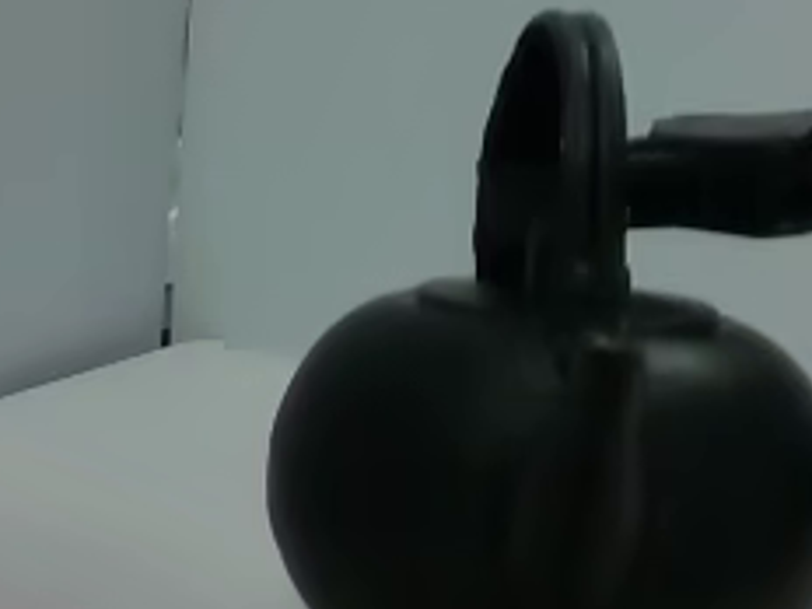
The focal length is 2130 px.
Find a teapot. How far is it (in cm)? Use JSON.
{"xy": [554, 495], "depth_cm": 42.3}
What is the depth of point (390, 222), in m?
0.94
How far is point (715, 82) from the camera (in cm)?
86.7
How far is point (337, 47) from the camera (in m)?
0.94
